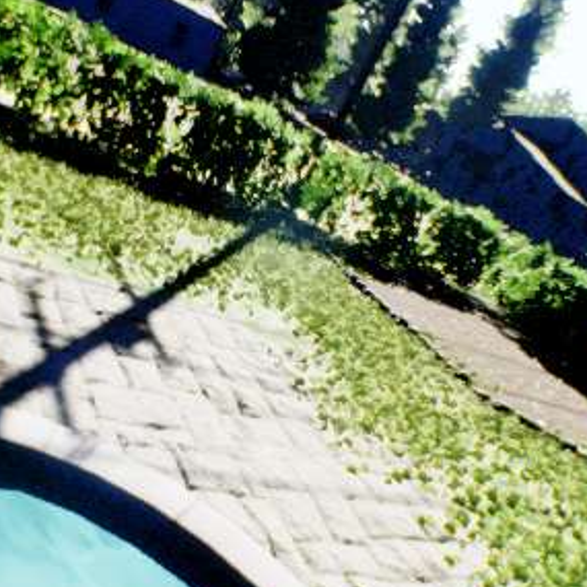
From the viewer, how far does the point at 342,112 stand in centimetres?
1464

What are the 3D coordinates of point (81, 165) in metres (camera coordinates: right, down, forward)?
(-3.31, -1.97, 9.91)

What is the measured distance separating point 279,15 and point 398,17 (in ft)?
89.8

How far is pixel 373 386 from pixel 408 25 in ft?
180

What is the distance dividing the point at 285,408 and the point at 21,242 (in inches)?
122

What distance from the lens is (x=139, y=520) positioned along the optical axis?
13.0 feet

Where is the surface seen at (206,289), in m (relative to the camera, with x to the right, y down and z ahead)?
(-1.08, -0.04, 7.88)

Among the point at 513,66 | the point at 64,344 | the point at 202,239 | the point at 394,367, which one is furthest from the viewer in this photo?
the point at 513,66

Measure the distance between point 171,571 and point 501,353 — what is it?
1007cm

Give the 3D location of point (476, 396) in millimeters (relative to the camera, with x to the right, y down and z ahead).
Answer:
(2448, 1429, 9390)

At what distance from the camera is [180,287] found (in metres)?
7.49

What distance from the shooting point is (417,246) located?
49.9ft

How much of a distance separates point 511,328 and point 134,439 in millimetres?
12997

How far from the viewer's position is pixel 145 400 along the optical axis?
4921 mm

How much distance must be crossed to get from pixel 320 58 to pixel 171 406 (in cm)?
3670

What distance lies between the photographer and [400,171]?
54783 millimetres

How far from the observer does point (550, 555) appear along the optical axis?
20.3ft

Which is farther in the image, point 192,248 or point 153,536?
point 192,248

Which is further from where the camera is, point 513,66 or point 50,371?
point 513,66

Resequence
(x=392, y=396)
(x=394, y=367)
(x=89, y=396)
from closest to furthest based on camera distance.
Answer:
(x=89, y=396) < (x=392, y=396) < (x=394, y=367)

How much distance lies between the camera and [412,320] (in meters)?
11.8

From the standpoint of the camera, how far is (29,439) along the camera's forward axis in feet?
12.4
